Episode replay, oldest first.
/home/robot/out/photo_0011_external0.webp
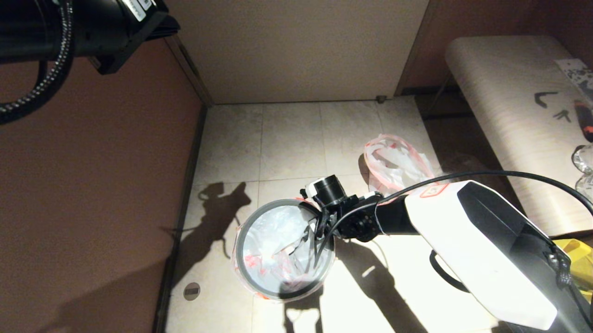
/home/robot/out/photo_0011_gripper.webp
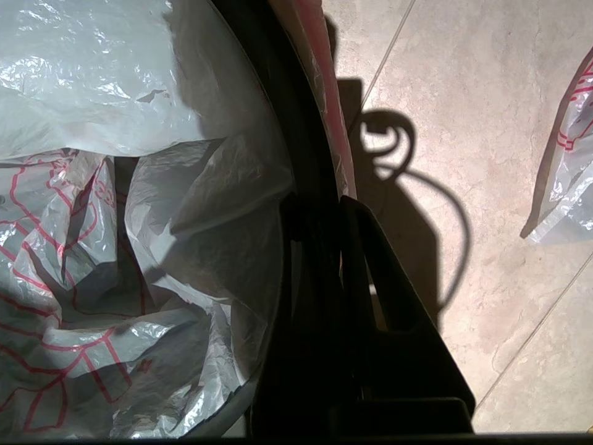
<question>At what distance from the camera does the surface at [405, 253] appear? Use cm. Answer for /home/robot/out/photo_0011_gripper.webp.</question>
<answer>43.2</answer>
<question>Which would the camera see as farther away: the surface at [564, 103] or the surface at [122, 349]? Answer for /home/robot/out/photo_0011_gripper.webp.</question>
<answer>surface at [564, 103]</answer>
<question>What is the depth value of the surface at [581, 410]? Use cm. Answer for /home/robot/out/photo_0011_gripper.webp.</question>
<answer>49.7</answer>
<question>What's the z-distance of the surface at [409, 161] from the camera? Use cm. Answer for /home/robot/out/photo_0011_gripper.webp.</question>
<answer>39.8</answer>
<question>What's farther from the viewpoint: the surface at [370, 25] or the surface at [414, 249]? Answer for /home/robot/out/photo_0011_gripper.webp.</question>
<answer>surface at [414, 249]</answer>
